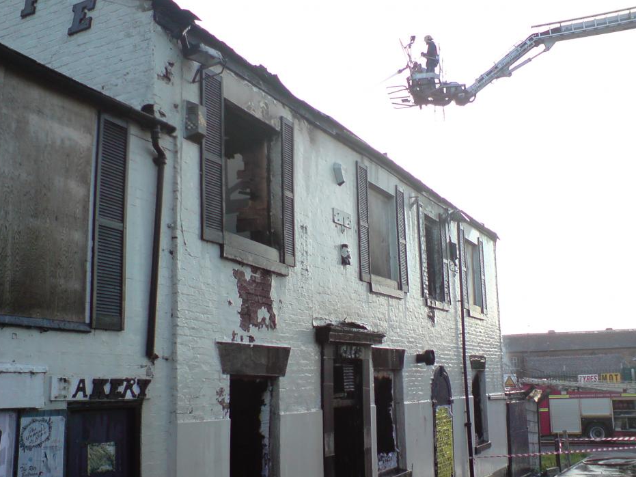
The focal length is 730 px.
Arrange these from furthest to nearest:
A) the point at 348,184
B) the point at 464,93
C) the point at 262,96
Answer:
the point at 464,93, the point at 348,184, the point at 262,96

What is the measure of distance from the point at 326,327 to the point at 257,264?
1.79 metres

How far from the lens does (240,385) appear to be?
8.94 metres

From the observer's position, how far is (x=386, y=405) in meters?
12.7

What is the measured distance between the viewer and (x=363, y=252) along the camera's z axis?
39.4 feet

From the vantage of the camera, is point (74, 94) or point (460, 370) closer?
point (74, 94)

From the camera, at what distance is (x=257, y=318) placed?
8.85m

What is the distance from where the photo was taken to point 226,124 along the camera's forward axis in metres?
9.37

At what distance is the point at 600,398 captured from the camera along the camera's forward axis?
115ft

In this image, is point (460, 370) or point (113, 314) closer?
point (113, 314)

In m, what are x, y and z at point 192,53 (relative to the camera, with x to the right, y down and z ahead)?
(-1.37, -2.01, 8.00)

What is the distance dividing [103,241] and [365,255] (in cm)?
592

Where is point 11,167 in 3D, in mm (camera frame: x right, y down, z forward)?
(-2523, -583, 6030)

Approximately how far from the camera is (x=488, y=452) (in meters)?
17.2

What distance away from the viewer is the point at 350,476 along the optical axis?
11050 millimetres

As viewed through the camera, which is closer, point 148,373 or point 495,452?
point 148,373

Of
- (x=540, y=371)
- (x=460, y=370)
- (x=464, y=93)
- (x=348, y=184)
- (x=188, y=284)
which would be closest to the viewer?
(x=188, y=284)

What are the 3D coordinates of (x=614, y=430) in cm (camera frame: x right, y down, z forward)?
(1398, 907, 3464)

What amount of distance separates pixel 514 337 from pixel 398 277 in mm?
67771

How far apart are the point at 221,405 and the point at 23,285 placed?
2.83 meters

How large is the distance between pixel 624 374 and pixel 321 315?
56827mm

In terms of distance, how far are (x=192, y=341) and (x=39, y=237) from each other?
6.96 feet

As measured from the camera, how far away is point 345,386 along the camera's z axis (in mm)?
11233
